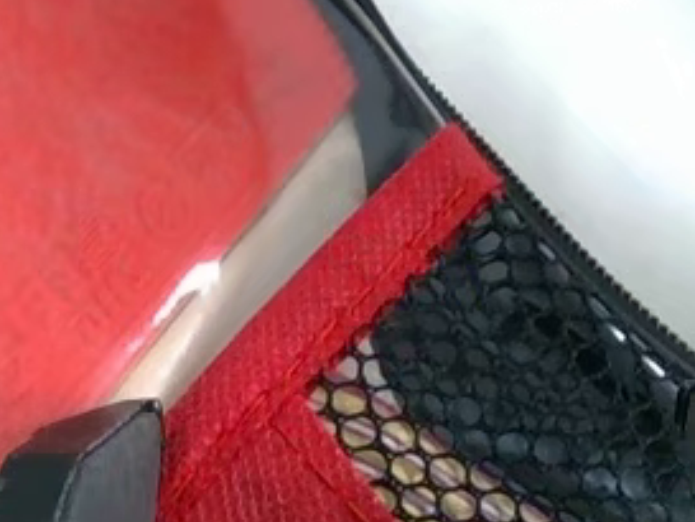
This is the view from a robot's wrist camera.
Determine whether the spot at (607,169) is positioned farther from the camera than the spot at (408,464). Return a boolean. True
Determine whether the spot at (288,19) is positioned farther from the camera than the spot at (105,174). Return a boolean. True
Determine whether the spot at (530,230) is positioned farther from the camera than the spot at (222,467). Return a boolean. True
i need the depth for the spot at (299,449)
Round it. Roughly 0.11 m
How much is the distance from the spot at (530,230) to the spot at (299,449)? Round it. Roughly 0.05 m
